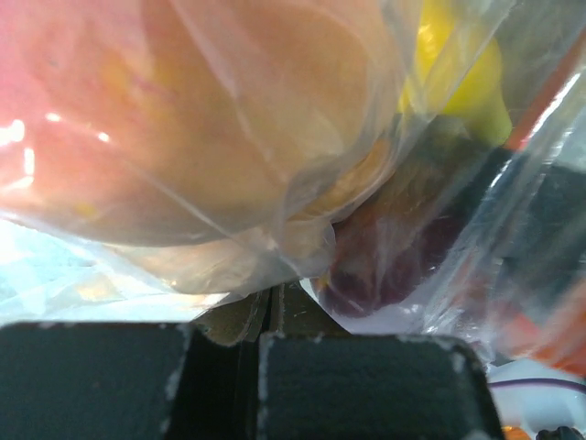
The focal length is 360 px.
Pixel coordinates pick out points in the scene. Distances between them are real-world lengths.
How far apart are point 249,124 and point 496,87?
0.102 metres

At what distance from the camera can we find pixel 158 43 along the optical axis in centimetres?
7.8

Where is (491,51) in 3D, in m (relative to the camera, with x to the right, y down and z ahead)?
(0.072, -0.061, 0.128)

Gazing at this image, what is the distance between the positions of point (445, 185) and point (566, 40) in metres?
0.066

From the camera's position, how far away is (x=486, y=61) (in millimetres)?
129

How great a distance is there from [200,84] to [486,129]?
111 millimetres

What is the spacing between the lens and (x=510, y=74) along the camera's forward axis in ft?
0.439

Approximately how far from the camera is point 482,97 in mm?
134

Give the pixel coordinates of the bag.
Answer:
(293, 229)

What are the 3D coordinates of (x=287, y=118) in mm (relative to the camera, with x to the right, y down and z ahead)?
(-1, -27, 94)

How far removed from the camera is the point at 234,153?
90 mm

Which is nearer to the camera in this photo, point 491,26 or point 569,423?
point 491,26

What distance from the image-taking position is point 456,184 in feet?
0.447

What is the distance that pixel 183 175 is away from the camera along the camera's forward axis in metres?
0.085

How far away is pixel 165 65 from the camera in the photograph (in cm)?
8.0

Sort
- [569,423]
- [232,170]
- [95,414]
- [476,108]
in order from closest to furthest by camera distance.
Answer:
[95,414] → [232,170] → [476,108] → [569,423]

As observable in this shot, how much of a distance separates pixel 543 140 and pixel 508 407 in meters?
0.425
